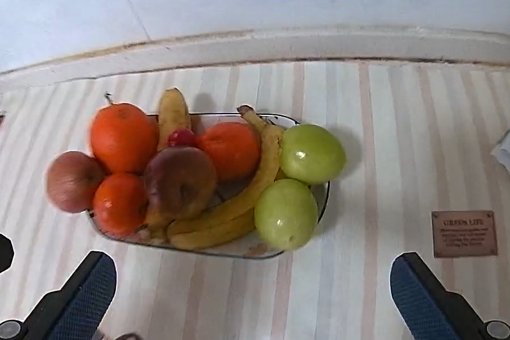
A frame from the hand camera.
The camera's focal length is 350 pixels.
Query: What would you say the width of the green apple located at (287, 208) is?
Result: Just about 5.2 centimetres.
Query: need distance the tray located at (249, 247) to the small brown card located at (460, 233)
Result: roughly 21.3 centimetres
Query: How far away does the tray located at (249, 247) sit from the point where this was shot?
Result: Estimated at 32.4 centimetres.
